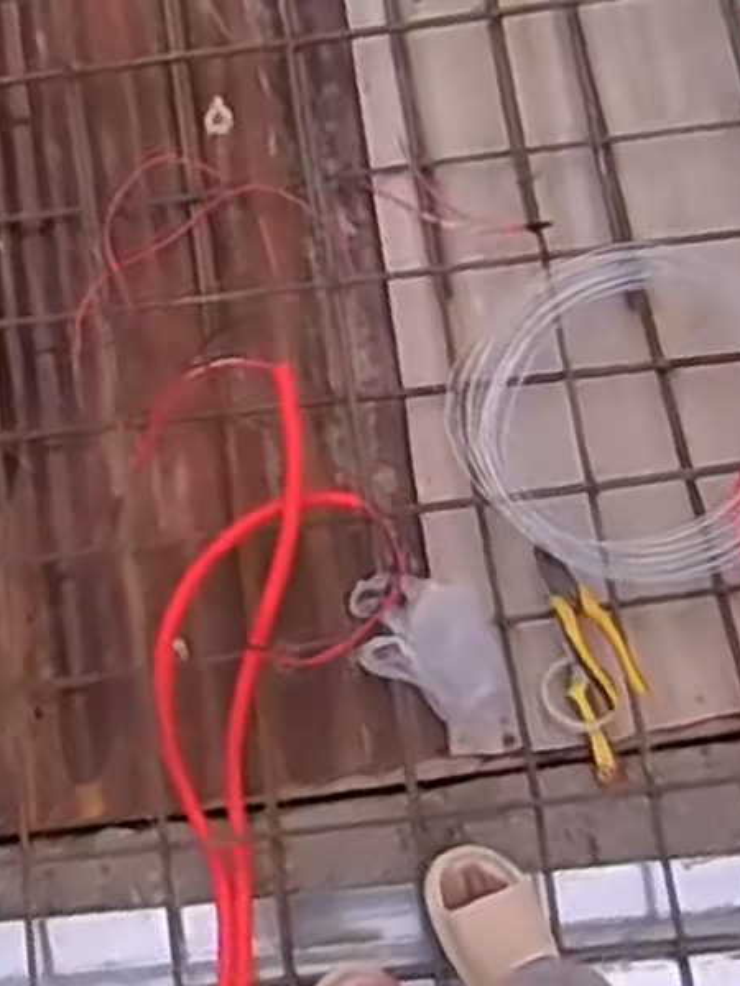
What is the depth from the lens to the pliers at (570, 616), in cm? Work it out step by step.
Edge pixels: (535, 547), (615, 707)
Actual size parallel to the image plane ≈ 21.0 cm
Apparent size = √((615 - 535)² + (707 - 547)²) = 179 px
Focal length ≈ 1280 px
Depth = focal length · actual size / apparent size = 1280 · 21.0 / 179 = 150.2 cm
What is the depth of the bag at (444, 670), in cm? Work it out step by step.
Edge pixels: (451, 582), (451, 738)
Actual size parallel to the image plane ≈ 18.2 cm
Apparent size = 738 - 582 = 156 px
Depth = focal length · actual size / apparent size = 1280 · 18.2 / 156 = 149.3 cm
